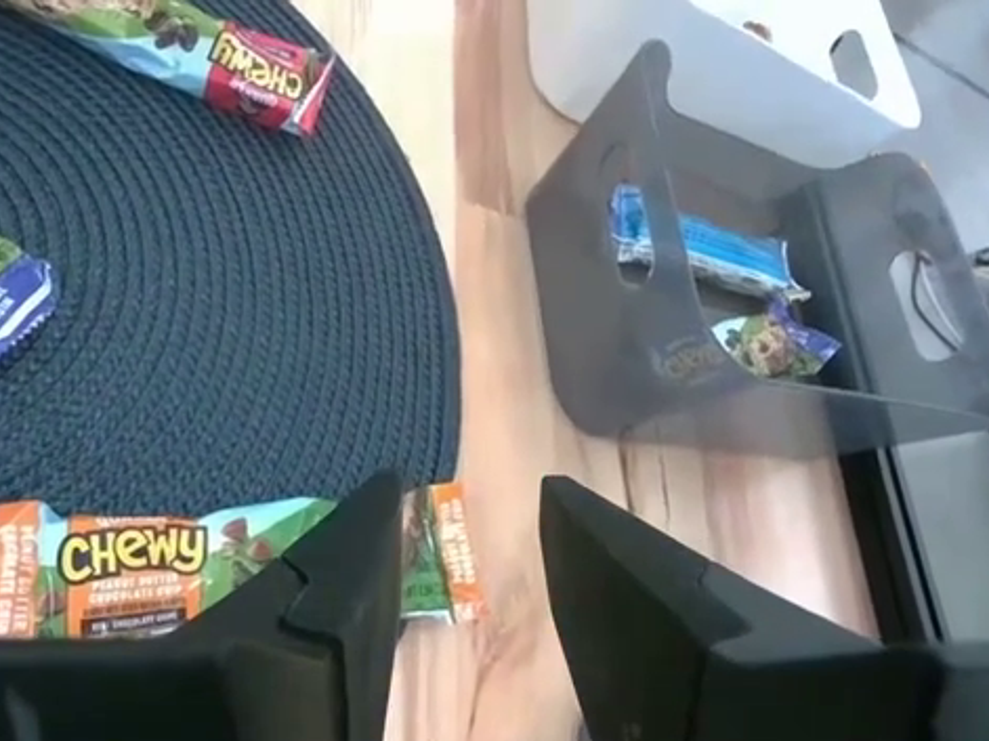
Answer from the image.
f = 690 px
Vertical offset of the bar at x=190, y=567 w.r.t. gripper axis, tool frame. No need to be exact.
Looks like 48 millimeters down.

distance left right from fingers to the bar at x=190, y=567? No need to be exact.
Just about 65 millimeters left.

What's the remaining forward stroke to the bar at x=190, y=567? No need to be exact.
Something like 49 millimeters.

